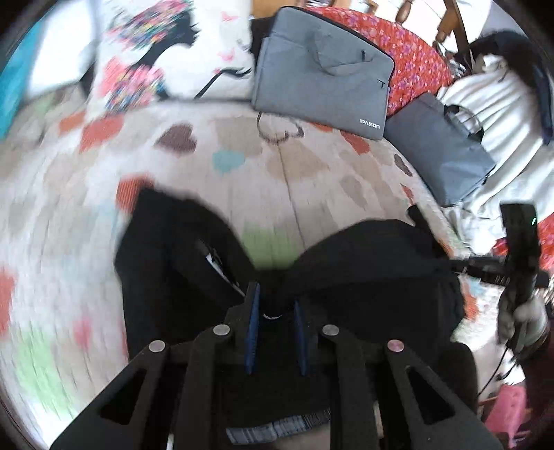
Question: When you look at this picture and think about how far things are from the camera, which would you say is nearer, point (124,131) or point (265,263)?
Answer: point (265,263)

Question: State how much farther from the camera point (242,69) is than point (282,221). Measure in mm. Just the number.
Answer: 69

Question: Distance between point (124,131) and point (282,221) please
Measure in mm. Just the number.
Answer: 306

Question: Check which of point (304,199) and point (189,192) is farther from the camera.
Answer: point (304,199)

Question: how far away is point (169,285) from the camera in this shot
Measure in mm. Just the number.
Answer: 144

